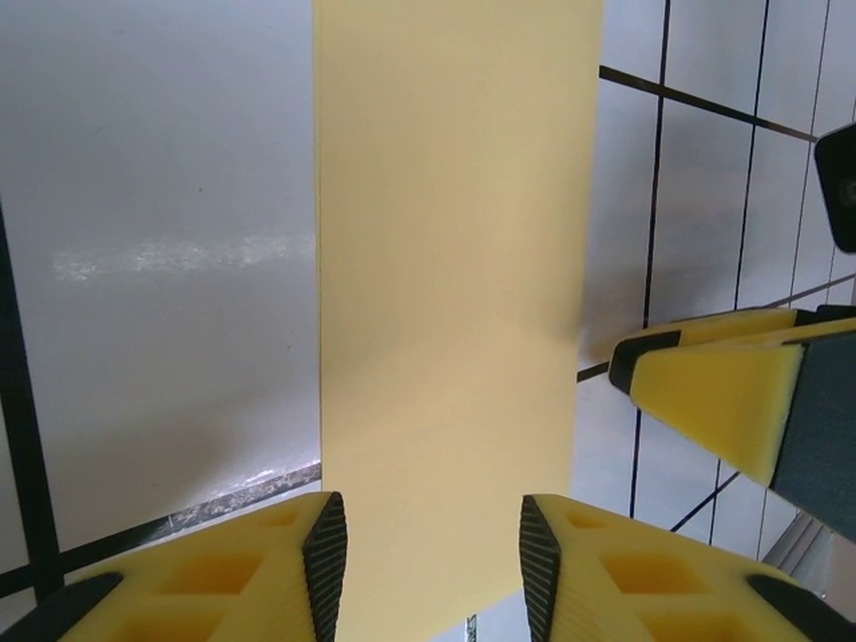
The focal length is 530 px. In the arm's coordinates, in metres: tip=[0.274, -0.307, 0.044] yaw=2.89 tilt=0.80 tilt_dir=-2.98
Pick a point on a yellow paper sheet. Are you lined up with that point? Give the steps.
Yellow paper sheet: at (456, 103)
Spot straight below the gripper: (327, 458)
Gap right in the image ≈ 0.038 m
Gap up in the image ≈ 0.081 m
Image right, in the arm's axes = (cos(yaw), sin(yaw)) = (cos(2.89), sin(2.89)) = (-0.969, 0.249)
Image up, in the arm's axes = (-sin(yaw), cos(yaw)) = (-0.249, -0.969)
Move = gap right × image right + gap up × image up = 0.038 × (-0.969, 0.249) + 0.081 × (-0.249, -0.969) = (-0.057, -0.069) m
Goal = tip + move = (0.274, -0.307) + (-0.057, -0.069) = (0.217, -0.376) m
Distance to move = √((-0.057)² + (-0.069)²) = 0.089 m
Lined up (within 0.02 m)? 0.089 ≥ 0.02, so no
